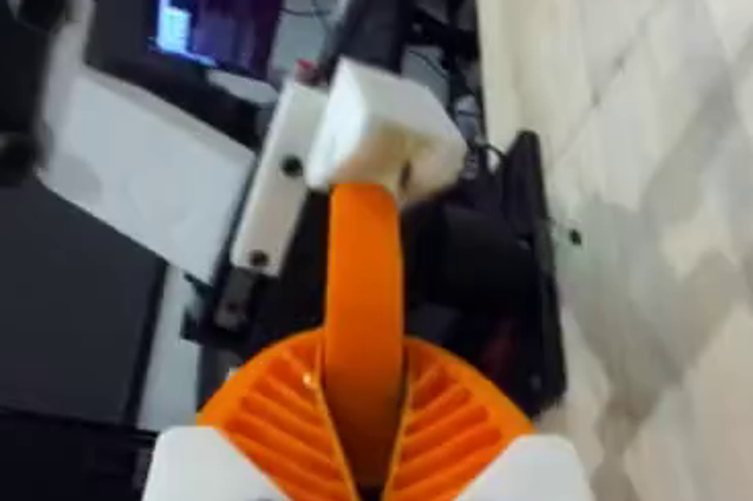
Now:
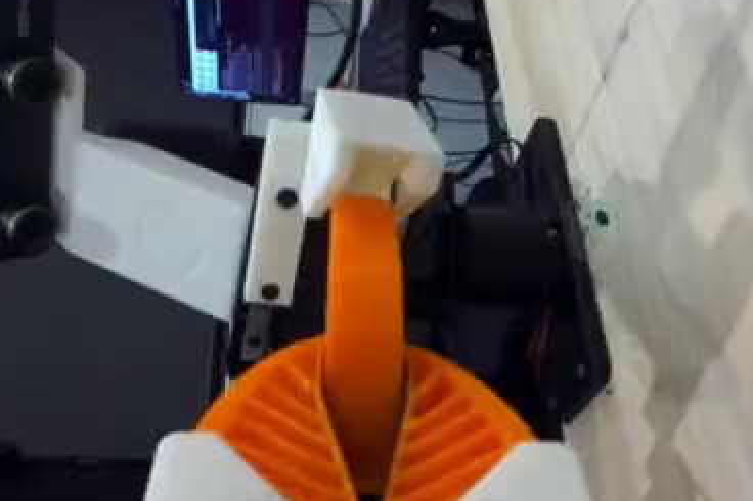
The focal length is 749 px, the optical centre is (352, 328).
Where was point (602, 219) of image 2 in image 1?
[575, 238]
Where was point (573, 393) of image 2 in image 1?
[530, 403]
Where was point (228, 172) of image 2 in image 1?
[225, 131]
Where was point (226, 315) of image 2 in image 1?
[206, 277]
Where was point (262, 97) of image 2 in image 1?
[229, 66]
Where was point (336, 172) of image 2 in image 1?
[358, 148]
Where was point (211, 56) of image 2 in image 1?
[183, 15]
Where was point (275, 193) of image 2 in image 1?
[281, 159]
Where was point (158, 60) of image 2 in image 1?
[126, 11]
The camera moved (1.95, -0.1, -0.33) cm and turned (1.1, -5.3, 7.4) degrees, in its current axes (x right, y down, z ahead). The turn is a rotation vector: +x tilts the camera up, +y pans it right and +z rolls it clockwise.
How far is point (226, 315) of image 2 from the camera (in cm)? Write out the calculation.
Same point in image 1: (206, 277)
Lens distortion: small
With the camera's turn undone = (206, 277) rotated by (-1.1, 5.3, -7.4) degrees = (272, 307)
Parallax in x = 272 - 226 = 46 px
Pixels from centre = 272 - 352 = -80 px
Depth = (focal length * move right - pixels from centre * move ahead) / parallax = (749 * 1.95 - (-80) * (-0.33)) / 46 = (1460.55 - 26.4) / 46 = 1434.15 / 46 = 31.2 cm
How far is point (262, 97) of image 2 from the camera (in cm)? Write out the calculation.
Same point in image 1: (229, 66)
Lens distortion: small
With the camera's turn undone = (229, 66) rotated by (-1.1, 5.3, -7.4) degrees = (269, 98)
Parallax in x = 269 - 262 = 7 px, too small to triangulate
Depth by eye ≈ 195.8 cm
